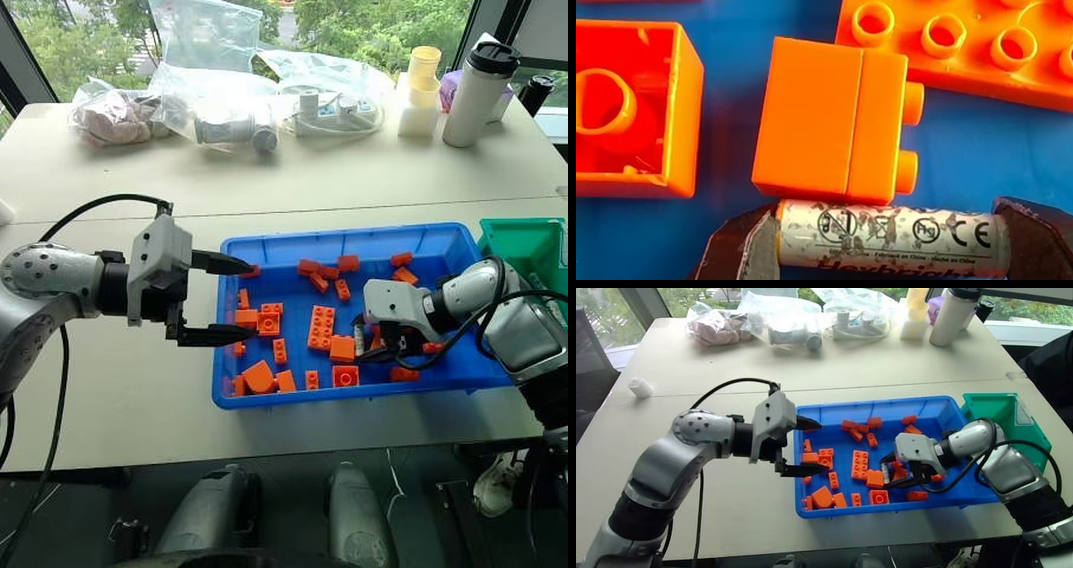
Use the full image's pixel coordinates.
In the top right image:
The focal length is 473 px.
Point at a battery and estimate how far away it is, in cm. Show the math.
Location: (891, 240)
Endpoints: (778, 232), (1008, 246)
Size in pixels = √((1008 − 778)² + (246 − 232)²) = 230 px
Real size ≈ 4.7 cm
Depth = focal length × real size / size in pixels = 473 × 4.7 / 230 = 9.7 cm
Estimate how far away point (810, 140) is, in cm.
9.3
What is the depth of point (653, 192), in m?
0.098
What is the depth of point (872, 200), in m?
0.094
